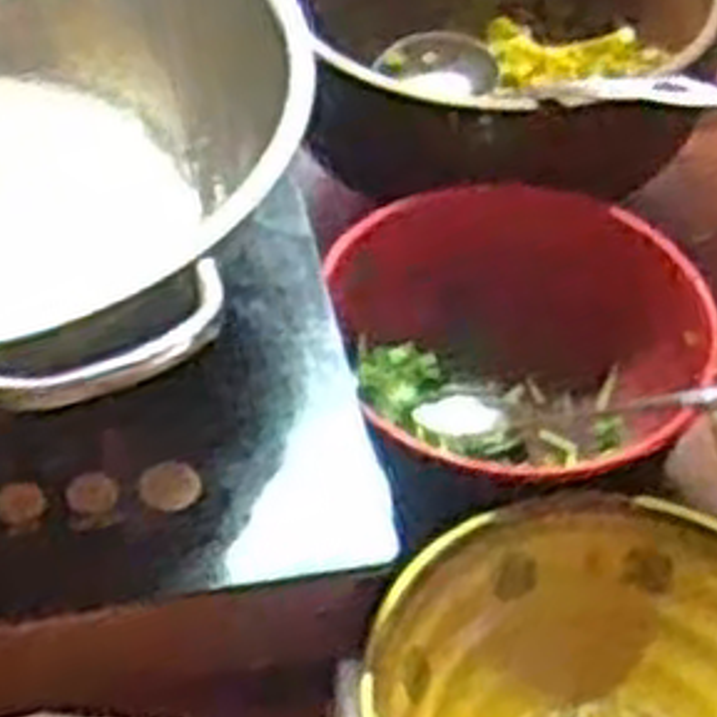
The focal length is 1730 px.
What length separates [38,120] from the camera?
746mm

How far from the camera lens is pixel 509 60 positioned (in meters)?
0.81

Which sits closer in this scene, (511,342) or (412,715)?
(412,715)

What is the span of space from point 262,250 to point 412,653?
17.1cm

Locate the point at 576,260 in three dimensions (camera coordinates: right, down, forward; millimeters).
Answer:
(95, -43, 753)

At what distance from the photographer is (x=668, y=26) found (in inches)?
34.47

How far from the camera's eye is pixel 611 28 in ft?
2.90

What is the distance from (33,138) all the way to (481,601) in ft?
0.89

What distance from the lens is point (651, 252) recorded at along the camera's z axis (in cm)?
73.5

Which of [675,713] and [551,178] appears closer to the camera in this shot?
[675,713]

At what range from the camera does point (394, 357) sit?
74.3 centimetres

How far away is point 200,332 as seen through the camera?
0.55 m

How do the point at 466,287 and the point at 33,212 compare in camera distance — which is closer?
the point at 33,212

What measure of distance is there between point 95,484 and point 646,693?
0.22 m

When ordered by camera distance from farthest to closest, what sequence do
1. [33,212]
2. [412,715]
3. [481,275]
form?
[481,275]
[33,212]
[412,715]

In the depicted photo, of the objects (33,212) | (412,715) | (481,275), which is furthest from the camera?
(481,275)

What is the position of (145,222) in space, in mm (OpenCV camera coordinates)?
(-84, -54, 686)

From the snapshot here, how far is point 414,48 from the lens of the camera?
0.82m

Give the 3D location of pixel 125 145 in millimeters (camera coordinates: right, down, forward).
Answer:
(-98, -90, 730)

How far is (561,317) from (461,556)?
0.16 m

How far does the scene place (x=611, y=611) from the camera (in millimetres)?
662

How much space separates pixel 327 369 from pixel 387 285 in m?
0.12

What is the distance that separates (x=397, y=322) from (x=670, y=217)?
6.73 inches
